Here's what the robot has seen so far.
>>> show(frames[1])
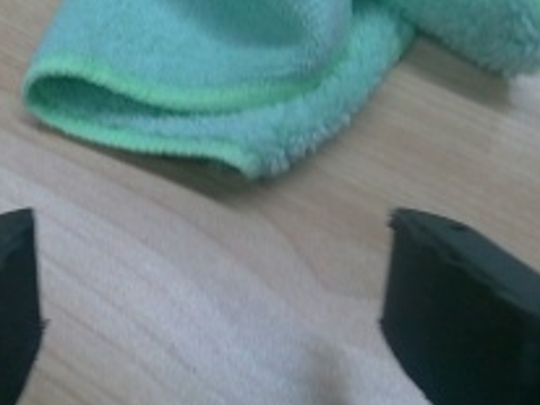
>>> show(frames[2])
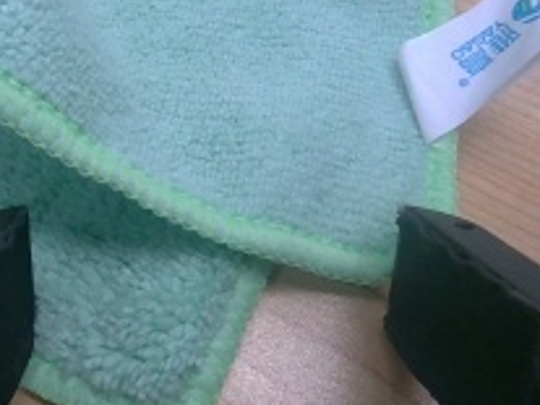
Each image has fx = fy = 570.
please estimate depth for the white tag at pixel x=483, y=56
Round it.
Roughly 4 in.
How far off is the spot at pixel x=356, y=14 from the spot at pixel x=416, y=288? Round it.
Roughly 3 in.
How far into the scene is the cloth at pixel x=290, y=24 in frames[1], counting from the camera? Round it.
Roughly 6 in.
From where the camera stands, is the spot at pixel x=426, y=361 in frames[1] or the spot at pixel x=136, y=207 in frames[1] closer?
The spot at pixel x=426, y=361 in frames[1].
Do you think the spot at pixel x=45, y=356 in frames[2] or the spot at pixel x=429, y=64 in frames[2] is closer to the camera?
The spot at pixel x=45, y=356 in frames[2].
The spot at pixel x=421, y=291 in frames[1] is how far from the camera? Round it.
Roughly 4 in.
